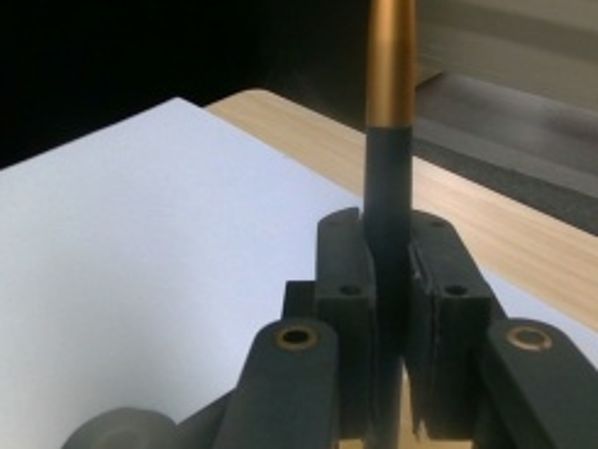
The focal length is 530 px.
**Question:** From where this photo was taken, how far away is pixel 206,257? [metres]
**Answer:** Pixel 206,257 sits about 0.378m away.

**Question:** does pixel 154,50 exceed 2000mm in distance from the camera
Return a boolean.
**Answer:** false

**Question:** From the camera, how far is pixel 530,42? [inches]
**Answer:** Estimated at 52.7in.

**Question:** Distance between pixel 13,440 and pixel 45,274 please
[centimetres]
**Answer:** About 13.0cm apart.

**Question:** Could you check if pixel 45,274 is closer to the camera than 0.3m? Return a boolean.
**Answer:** false

